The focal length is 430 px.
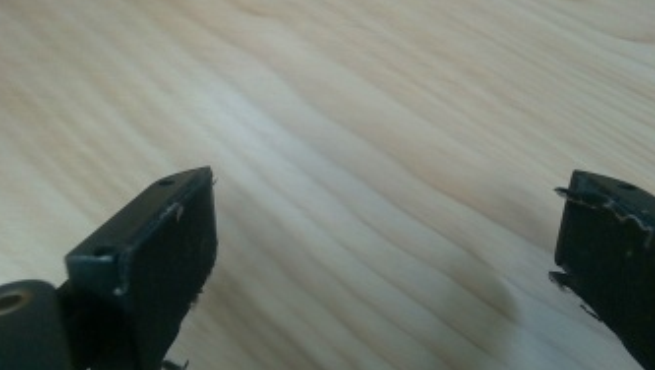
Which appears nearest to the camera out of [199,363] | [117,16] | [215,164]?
[199,363]

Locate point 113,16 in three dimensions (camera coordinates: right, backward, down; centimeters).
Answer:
(-7.2, -14.4, -5.6)

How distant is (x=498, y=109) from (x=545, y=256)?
0.165ft

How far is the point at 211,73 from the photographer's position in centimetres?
13.6

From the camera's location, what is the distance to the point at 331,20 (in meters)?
0.151

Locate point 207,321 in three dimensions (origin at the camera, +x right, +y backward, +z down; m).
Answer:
(-0.028, -0.104, 0.032)

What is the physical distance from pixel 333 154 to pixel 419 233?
0.034 meters

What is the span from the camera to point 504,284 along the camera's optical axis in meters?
0.112

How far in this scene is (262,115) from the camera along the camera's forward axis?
0.131m

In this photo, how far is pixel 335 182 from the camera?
122mm

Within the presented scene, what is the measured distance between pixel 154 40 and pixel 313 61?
0.173 feet

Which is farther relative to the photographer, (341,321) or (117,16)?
(117,16)

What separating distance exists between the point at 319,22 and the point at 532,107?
79mm

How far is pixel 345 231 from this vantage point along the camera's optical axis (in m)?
0.116

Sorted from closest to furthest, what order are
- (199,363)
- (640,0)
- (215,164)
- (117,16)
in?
(199,363) → (215,164) → (117,16) → (640,0)

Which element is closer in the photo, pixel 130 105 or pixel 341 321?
pixel 341 321

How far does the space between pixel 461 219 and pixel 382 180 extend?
0.025 m

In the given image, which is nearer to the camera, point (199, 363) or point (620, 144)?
point (199, 363)

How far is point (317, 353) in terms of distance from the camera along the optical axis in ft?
0.335

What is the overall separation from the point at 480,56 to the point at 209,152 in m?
0.099

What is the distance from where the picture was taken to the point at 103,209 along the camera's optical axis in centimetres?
11.4

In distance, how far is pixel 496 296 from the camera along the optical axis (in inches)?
4.36

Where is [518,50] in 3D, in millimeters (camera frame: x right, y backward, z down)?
(70, -152, -49)
